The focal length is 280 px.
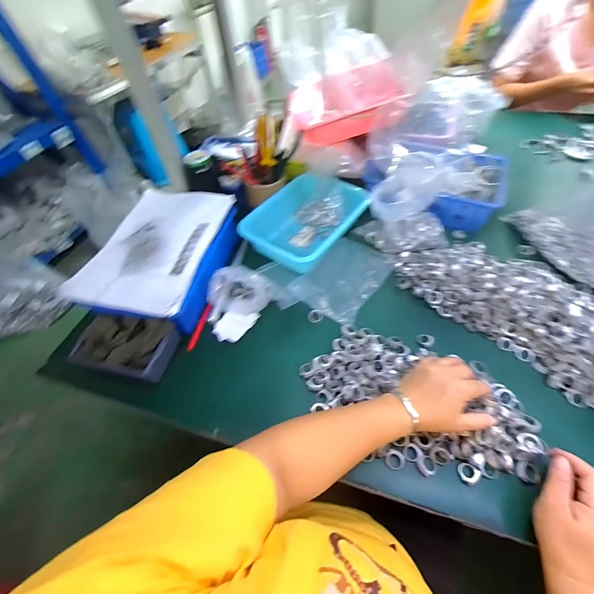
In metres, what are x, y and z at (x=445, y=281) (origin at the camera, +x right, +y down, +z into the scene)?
(0.270, -0.028, 0.514)

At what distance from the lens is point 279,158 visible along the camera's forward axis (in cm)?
64.7

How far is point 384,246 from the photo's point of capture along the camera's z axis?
0.618 m

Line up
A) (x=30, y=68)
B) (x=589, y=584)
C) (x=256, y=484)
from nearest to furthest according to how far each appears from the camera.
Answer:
(x=256, y=484), (x=589, y=584), (x=30, y=68)

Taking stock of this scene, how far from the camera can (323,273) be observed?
598 millimetres

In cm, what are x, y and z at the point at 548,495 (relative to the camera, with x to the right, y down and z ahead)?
(28.0, 22.1, 31.5)

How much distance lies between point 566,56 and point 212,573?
151.0 centimetres

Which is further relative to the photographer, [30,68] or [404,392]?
[30,68]

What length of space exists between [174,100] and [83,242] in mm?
1287

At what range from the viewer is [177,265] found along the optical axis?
19.97 inches

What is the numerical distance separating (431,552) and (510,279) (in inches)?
17.49

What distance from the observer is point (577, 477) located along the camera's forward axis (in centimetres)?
32.1

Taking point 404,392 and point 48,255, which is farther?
point 48,255

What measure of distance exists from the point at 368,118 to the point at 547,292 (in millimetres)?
551

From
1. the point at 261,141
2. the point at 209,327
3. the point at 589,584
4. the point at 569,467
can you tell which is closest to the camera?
the point at 589,584

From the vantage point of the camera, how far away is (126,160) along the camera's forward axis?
1808mm

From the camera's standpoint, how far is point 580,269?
532 millimetres

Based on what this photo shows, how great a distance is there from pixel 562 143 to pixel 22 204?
2.346 meters

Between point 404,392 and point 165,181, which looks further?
point 165,181

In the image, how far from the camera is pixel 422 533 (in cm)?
44.2

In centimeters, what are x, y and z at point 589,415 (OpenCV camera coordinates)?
(41.6, 16.9, 40.3)

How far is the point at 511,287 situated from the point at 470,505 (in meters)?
0.338

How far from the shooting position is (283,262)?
632 mm
